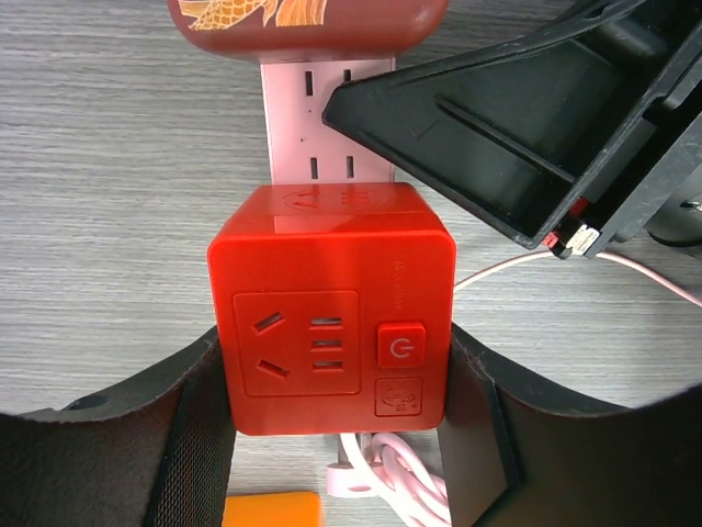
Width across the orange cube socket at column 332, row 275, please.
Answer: about 5.8 centimeters
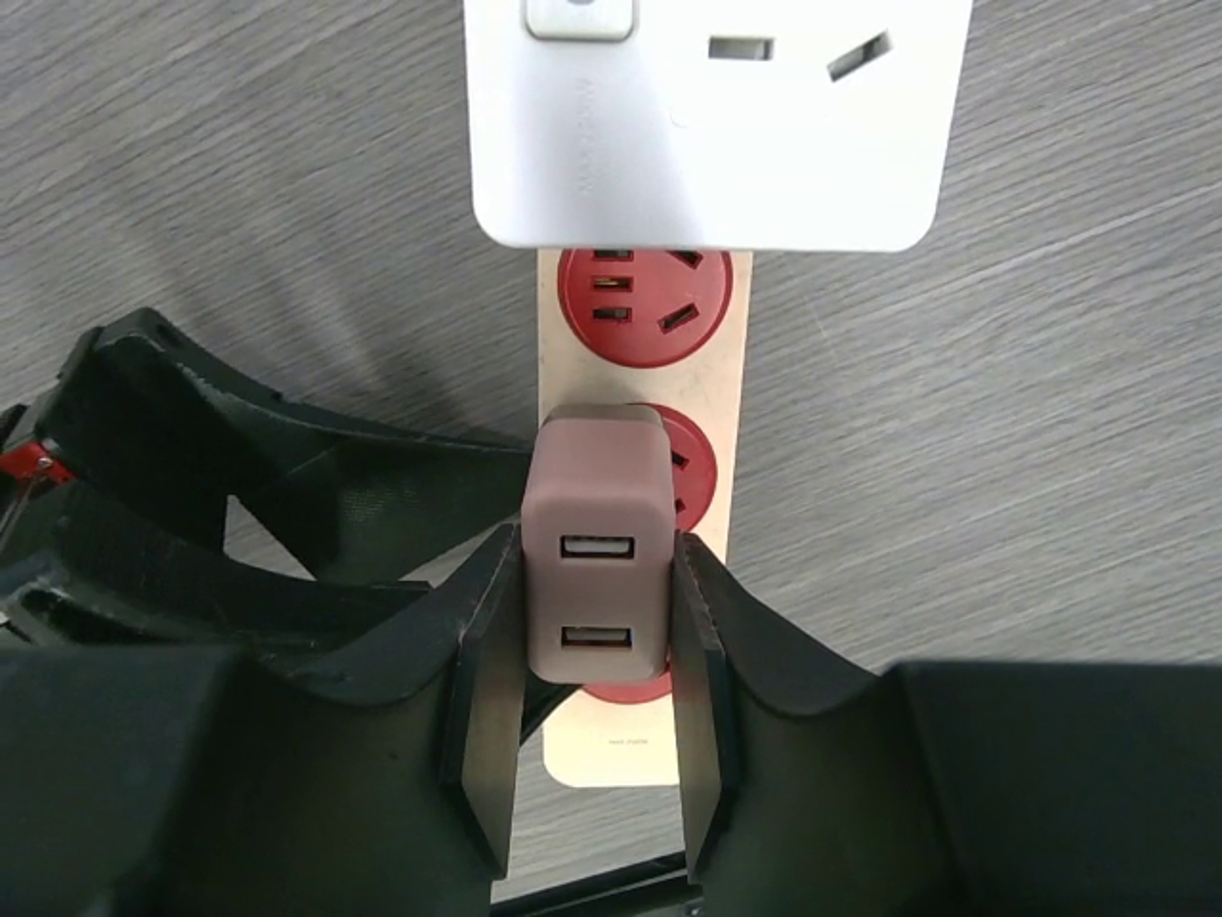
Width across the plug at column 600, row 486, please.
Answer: about 2.5 centimeters
